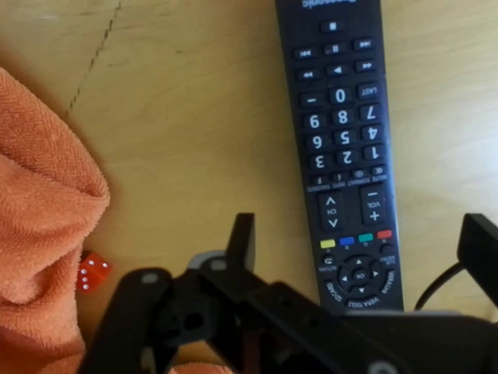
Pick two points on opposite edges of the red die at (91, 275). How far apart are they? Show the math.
Actual span ≈ 1.6 cm
Opposite edges: (79, 264), (100, 282)
Span in the image = √((100 − 79)² + (282 − 264)²) = 28 px
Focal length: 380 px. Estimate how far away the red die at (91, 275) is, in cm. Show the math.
Depth = focal length × actual span ÷ span in the image = 380 × 1.6 ÷ 28 = 21.7 cm
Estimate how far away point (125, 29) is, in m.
0.199
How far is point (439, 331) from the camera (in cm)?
9.0
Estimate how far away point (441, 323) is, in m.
0.092
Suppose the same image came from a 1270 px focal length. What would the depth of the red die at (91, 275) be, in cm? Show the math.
Depth = focal length × actual span ÷ span in the image = 1270 × 1.6 ÷ 28 = 72.6 cm
